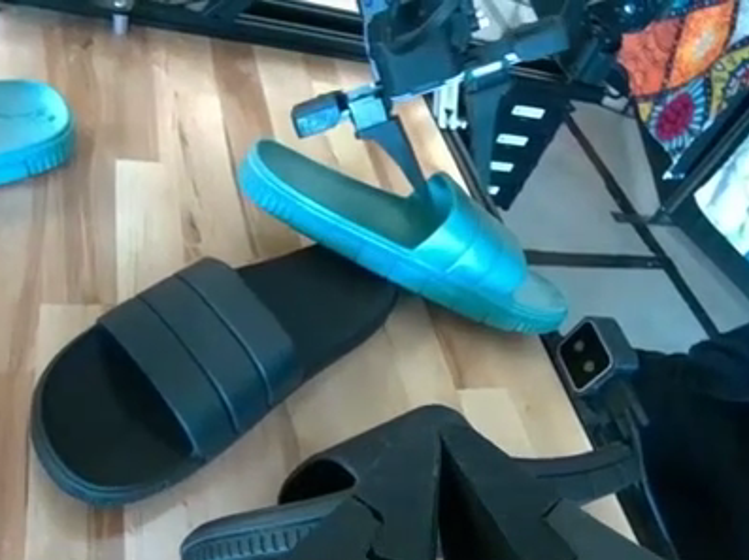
do i go right to grab the textured footbed at (112, 445)? Answer: no
In this picture, how far from the camera is the textured footbed at (112, 445)? A rough figure will do. Answer: 30 cm
Determine the left-right offset of the black slide at (153, 389) from the fingertips. A rough figure will do. Answer: left: 14 cm
